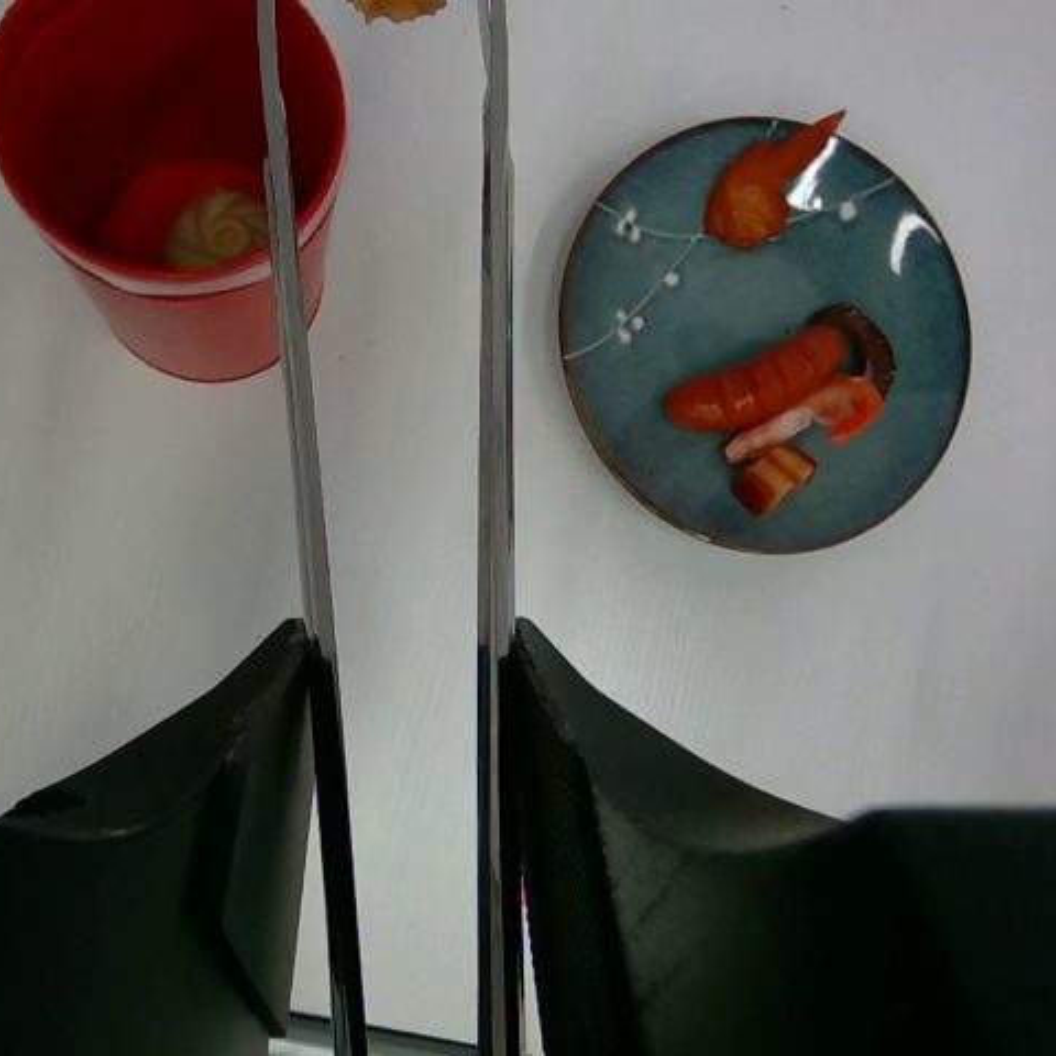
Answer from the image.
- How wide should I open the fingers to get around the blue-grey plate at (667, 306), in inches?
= 8.3
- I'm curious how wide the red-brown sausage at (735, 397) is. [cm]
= 2.8
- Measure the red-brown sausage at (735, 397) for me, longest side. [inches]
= 3.6
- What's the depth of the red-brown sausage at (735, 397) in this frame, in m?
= 0.397
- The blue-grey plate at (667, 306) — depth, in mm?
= 422
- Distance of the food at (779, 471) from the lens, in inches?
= 15.9
